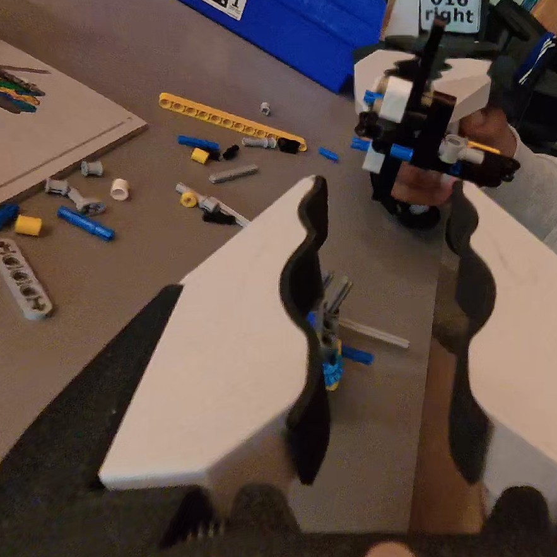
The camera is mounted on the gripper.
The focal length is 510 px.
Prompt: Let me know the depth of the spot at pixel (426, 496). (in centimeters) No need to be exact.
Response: 21 centimeters or so.

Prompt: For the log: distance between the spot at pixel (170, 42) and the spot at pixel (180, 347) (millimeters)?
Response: Roughly 394 millimeters in a straight line.

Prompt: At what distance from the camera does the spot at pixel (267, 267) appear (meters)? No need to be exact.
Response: 0.10 meters.

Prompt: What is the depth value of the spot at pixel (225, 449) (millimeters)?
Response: The spot at pixel (225, 449) sits about 71 millimeters away.

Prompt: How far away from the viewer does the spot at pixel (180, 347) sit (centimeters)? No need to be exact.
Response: The camera is 9 centimeters from the spot at pixel (180, 347).

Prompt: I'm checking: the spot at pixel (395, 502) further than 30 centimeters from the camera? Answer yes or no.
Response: No

